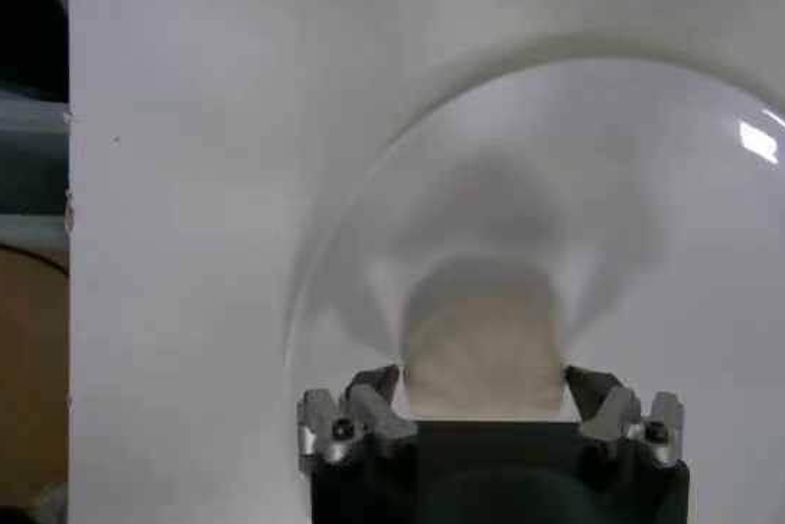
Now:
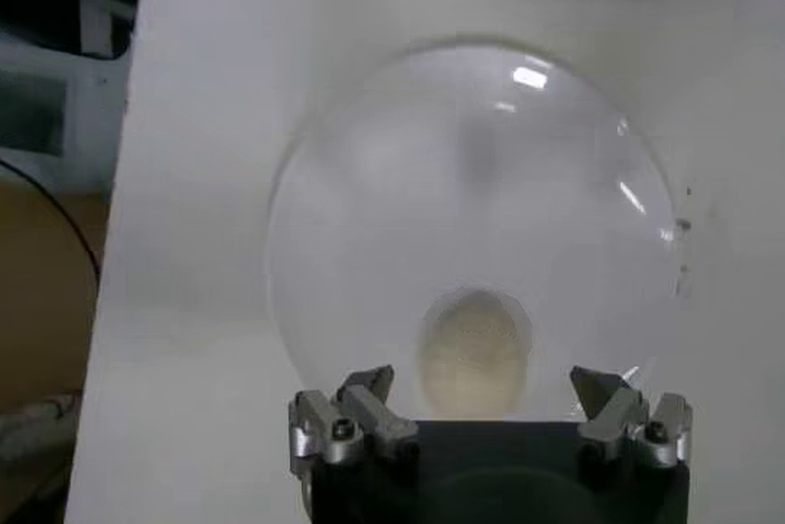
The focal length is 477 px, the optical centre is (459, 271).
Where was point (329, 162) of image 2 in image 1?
[367, 260]
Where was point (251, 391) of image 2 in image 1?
out of view
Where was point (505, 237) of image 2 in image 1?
[630, 331]
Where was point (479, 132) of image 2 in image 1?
[583, 182]
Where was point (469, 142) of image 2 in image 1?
[569, 200]
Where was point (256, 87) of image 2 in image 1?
[249, 159]
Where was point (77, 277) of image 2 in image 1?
hidden
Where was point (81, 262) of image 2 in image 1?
hidden
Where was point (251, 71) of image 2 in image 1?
[240, 136]
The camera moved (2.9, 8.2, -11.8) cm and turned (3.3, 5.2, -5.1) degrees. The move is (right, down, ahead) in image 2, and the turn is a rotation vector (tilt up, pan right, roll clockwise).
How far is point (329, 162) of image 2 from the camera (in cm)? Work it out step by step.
In image 1: (367, 260)
Lens distortion: small
Corrected for the turn = (367, 260) rotated by (-3.3, -5.2, 5.1) degrees = (321, 277)
Parallax in y = 277 - 162 = 115 px
Pixels from centre = 277 - 271 = 6 px
Depth = (focal length * move down - pixels from centre * move ahead) / parallax = (477 * 8.2 - 6 * (-11.8)) / 115 = (3911.4 - (-70.8)) / 115 = 3982.2 / 115 = 34.6 cm
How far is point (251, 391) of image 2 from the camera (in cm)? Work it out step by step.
In image 1: out of view, so can't triangulate
Estimated depth: about 34.6 cm
